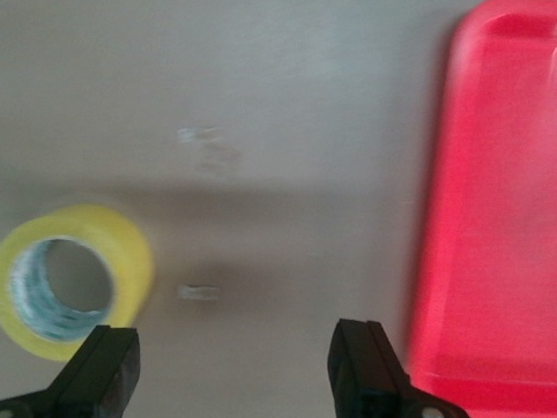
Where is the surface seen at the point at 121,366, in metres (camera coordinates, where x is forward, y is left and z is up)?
(0.136, 0.048, -0.048)

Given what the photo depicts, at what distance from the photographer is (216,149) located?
0.348m

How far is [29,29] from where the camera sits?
325mm

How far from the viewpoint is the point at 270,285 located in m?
0.371

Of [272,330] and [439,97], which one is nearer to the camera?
[439,97]

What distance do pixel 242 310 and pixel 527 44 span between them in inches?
12.06

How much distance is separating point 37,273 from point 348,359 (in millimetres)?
292

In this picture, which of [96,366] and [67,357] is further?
[67,357]

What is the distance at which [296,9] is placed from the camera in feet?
1.082

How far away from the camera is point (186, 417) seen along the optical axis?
1.285 ft

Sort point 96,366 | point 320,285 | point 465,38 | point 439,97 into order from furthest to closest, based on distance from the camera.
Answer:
point 320,285
point 439,97
point 465,38
point 96,366

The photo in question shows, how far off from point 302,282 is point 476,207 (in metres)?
0.153

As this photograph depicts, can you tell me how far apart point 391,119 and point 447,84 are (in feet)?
0.165

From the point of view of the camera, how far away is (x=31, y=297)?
1.089 ft

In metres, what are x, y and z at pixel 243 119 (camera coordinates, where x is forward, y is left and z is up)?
(0.344, 0.027, 0.070)

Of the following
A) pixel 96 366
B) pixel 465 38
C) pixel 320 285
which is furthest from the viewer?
pixel 320 285

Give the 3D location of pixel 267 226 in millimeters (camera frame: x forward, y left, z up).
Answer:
(361, 9, -14)

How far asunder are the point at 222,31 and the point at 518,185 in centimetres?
26.2

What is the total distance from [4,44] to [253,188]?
0.219m

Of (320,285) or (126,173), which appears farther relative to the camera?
(320,285)

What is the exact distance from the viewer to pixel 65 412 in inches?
4.45

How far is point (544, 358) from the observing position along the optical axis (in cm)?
39.1

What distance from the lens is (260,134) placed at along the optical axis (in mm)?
347
